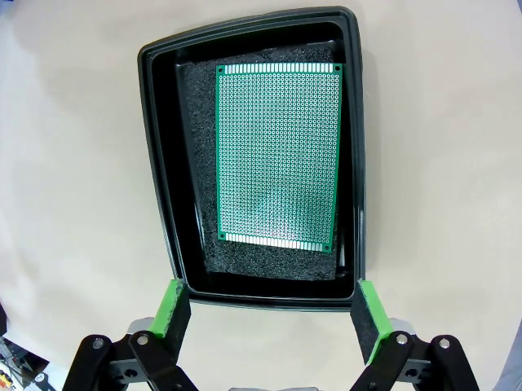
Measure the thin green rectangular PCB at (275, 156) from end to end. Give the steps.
Physical size ≈ 12.2 cm
Edge pixels: (273, 245), (279, 63)
Size in pixels = √((279 − 273)² + (245 − 63)²) = 182 px
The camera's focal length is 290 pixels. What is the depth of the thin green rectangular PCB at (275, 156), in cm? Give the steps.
Distance = focal length × physical size / size in pixels = 290 × 12.2 / 182 = 19.4 cm
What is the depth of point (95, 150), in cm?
23.7
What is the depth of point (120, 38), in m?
0.20
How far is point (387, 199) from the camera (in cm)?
18.8
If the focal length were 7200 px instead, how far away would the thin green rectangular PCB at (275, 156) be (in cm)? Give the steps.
Distance = focal length × physical size / size in pixels = 7200 × 12.2 / 182 = 482.6 cm
